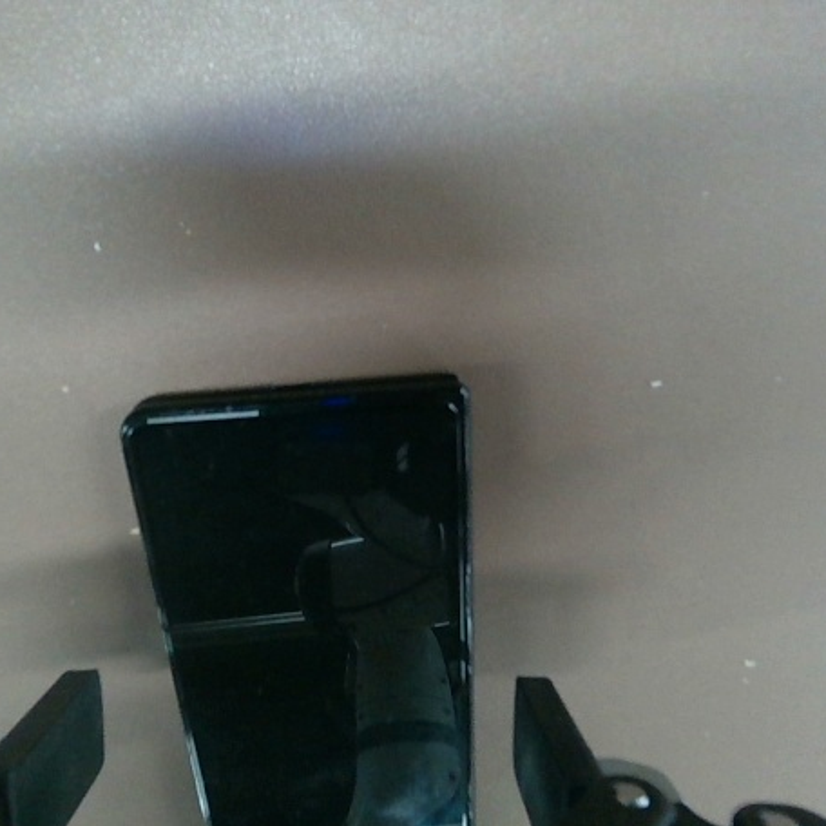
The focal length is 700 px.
For the fingers to point right at the phone @ (305,618), the wrist-cam view says move up.
The left/right gap between the gripper fingers and the phone @ (305,618) measures 0.2 cm left.
